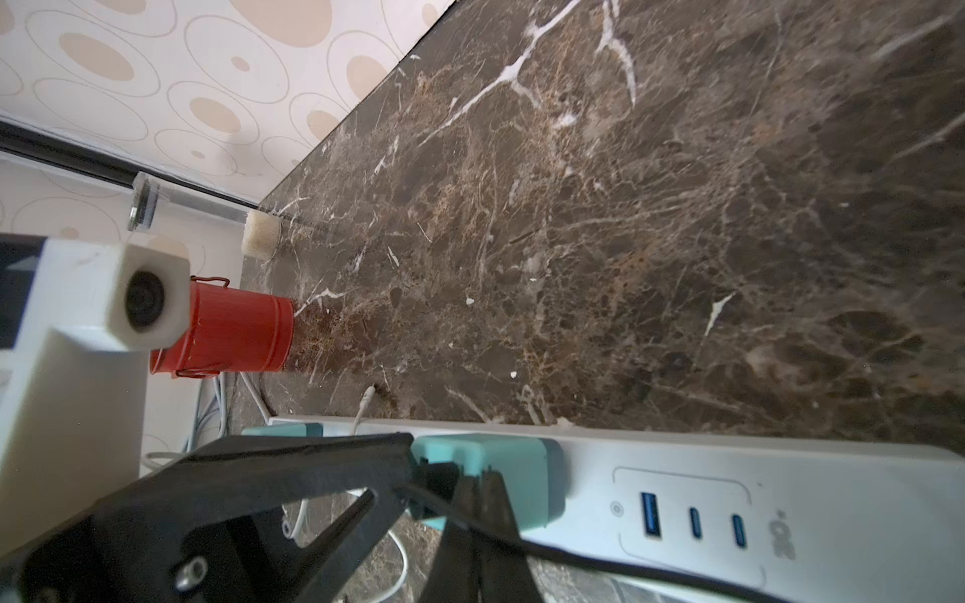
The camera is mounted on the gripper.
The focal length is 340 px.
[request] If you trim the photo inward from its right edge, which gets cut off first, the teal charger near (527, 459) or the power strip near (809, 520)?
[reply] The power strip
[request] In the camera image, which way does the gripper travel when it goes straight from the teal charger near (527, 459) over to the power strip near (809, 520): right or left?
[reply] Right
